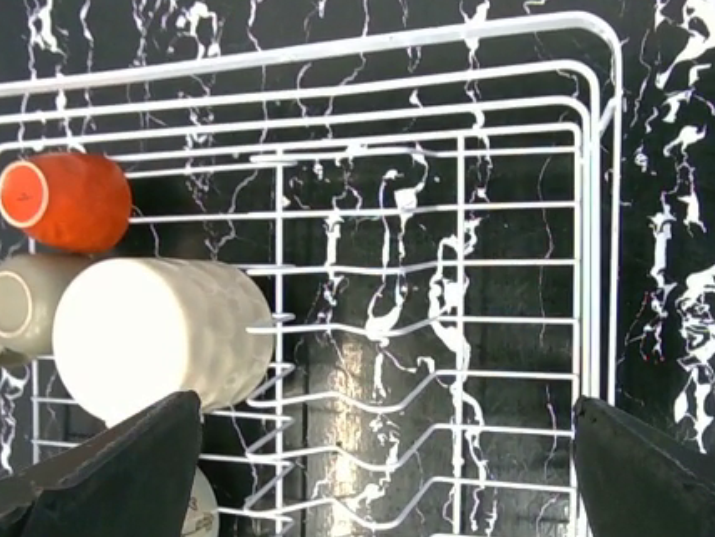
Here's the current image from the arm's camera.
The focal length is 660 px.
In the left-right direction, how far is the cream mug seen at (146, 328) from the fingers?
11.5 cm left.
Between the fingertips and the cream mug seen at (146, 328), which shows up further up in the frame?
The cream mug seen at (146, 328).
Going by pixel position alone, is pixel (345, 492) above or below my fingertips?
Below.
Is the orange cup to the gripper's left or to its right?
Left.
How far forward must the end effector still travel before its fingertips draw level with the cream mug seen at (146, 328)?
12.1 cm.
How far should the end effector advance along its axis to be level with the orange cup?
22.1 cm.
